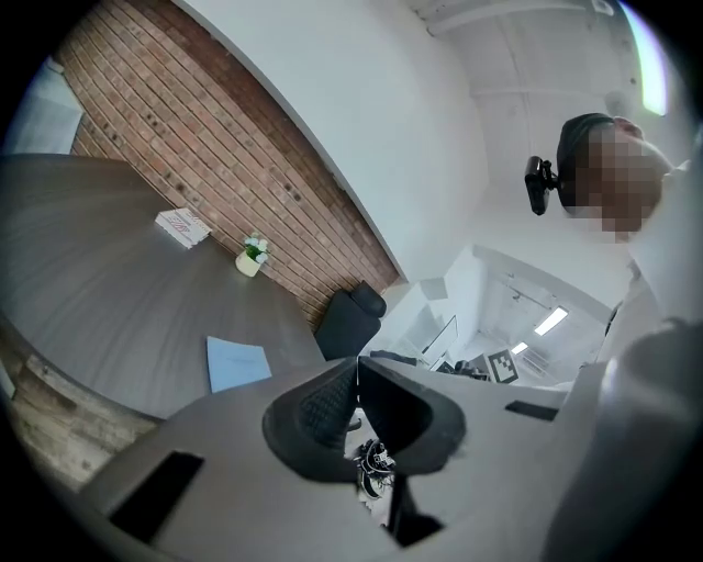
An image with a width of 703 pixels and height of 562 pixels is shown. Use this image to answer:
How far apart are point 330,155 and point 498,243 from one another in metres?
1.505

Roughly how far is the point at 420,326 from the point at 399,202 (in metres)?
1.539

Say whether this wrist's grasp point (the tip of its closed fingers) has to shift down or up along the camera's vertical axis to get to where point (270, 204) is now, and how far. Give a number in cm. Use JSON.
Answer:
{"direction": "up", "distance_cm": 41.9}

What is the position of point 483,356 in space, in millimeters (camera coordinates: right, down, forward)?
(190, 116, 192)

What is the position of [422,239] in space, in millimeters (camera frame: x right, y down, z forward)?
(545, -297, 1239)

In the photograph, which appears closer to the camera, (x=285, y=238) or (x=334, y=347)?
(x=285, y=238)

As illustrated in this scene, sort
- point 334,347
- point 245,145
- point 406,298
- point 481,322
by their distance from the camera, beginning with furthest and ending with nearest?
point 481,322
point 406,298
point 334,347
point 245,145

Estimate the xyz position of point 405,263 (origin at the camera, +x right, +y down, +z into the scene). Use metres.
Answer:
(0.413, -0.105, 1.268)

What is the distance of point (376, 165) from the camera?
2.587 ft

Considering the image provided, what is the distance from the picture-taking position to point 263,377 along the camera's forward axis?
1.053 ft

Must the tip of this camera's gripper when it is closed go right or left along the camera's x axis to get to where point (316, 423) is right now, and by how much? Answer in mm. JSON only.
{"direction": "left", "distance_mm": 25}

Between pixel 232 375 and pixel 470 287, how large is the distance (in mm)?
2984

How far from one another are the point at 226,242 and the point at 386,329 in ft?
4.413

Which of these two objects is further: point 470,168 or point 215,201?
point 470,168

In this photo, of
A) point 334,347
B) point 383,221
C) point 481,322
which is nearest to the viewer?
point 383,221

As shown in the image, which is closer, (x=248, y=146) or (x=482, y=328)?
(x=248, y=146)

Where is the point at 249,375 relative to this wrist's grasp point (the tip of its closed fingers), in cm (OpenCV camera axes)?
(-23.3, 16.2, 18.6)

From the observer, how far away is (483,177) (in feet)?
4.569

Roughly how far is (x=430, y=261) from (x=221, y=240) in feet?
5.027

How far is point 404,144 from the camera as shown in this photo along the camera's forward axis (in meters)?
0.805

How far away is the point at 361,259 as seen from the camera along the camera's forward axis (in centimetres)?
120.6

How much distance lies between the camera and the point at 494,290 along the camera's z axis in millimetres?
2836

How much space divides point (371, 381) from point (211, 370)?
13.14 inches

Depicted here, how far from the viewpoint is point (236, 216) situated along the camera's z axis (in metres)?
0.682

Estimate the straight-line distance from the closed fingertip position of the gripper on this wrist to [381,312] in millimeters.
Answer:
1224

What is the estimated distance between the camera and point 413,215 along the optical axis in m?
1.084

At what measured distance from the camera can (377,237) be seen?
1.107 metres
